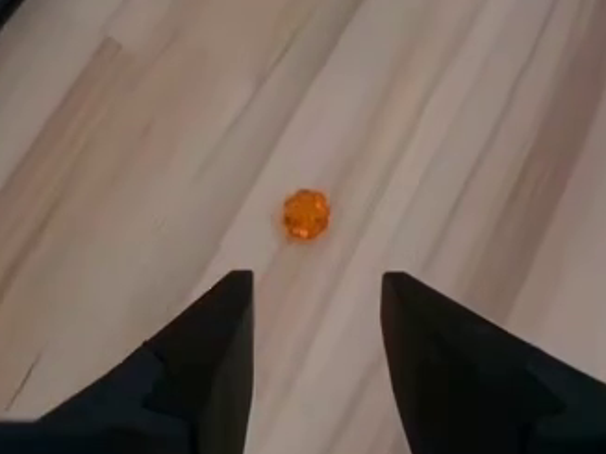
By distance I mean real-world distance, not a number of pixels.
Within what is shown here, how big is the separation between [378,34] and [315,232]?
0.361 ft

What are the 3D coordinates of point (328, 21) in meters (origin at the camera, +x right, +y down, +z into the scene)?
(0.013, -0.104, 0.299)

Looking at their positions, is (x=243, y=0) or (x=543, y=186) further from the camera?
(x=543, y=186)

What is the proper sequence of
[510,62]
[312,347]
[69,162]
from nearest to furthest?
[69,162] → [312,347] → [510,62]

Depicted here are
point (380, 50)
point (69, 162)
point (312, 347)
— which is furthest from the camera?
point (380, 50)

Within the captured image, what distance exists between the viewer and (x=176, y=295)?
26.1cm

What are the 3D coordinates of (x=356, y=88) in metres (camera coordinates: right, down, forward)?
(0.026, -0.069, 0.298)

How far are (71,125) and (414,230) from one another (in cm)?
16.7

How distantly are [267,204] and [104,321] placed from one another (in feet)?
0.29

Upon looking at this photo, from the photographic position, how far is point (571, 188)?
12.87 inches

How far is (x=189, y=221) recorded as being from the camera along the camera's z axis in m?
0.27

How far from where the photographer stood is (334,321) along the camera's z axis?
280 millimetres

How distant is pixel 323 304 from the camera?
279 millimetres

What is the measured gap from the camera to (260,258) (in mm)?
273

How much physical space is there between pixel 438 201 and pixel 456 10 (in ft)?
0.35

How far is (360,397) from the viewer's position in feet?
0.91

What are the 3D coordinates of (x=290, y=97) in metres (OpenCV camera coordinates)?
(-0.007, -0.063, 0.287)

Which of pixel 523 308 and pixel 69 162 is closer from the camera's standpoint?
pixel 69 162

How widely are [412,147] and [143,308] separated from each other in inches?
5.96

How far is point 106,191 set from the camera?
25.7 cm

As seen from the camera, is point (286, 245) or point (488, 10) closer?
point (286, 245)

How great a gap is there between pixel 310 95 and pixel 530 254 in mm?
140

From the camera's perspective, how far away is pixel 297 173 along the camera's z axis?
28.3 centimetres
